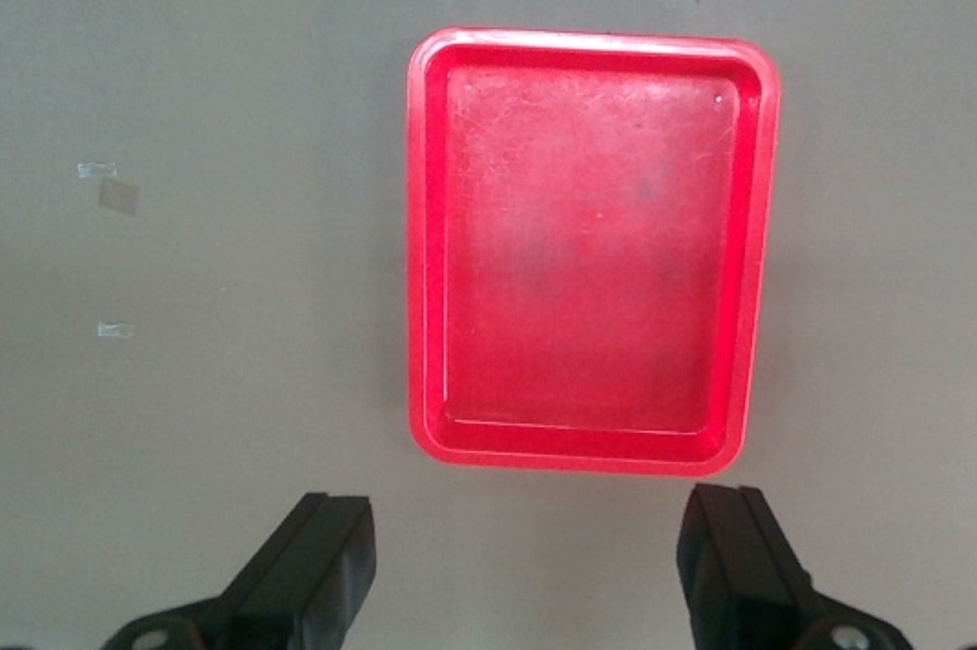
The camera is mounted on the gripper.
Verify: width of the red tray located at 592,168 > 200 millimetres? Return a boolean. True
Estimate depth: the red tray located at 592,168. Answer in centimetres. 53.9
